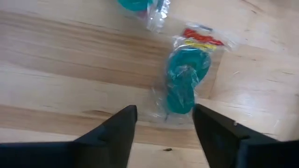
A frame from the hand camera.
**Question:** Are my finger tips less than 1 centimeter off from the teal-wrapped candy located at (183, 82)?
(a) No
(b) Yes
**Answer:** (a) No

